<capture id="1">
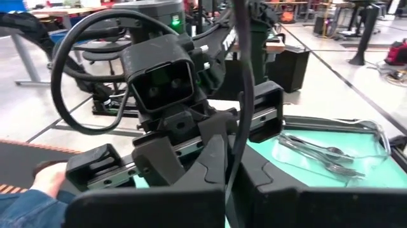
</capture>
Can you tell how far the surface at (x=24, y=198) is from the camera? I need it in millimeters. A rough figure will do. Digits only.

529

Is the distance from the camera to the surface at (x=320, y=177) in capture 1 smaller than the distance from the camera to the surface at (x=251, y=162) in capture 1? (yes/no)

No.

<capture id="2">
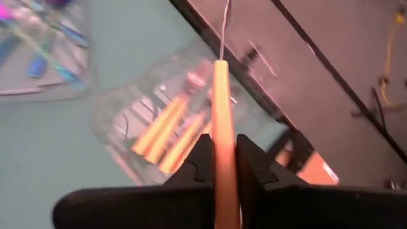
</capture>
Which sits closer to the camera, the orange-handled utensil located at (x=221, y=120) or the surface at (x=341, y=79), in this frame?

orange-handled utensil located at (x=221, y=120)

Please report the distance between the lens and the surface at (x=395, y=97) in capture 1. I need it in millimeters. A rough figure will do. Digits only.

2685

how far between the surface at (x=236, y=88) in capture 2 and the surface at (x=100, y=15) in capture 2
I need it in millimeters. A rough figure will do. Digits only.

276

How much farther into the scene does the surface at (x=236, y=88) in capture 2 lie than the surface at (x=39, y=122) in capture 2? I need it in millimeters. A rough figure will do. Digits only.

103

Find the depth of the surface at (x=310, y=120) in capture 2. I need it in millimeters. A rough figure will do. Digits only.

1197

